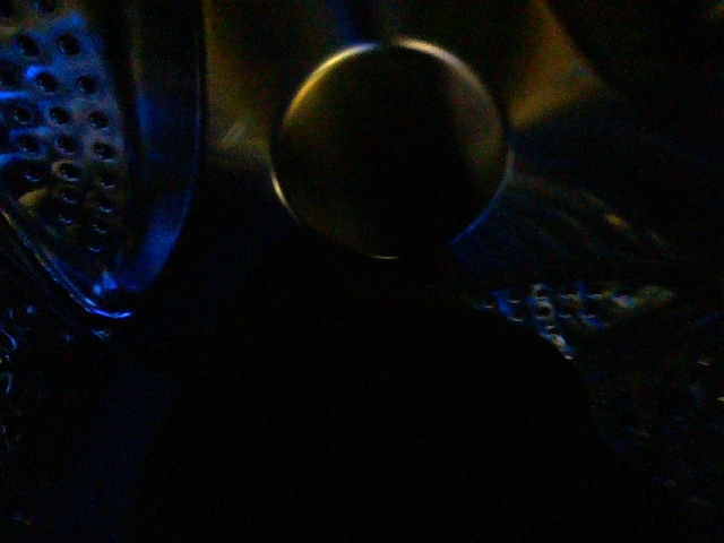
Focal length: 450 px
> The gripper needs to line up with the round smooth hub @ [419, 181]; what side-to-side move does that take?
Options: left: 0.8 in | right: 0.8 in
right: 0.8 in
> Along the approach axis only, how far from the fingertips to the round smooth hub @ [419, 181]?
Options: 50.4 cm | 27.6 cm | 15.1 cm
15.1 cm
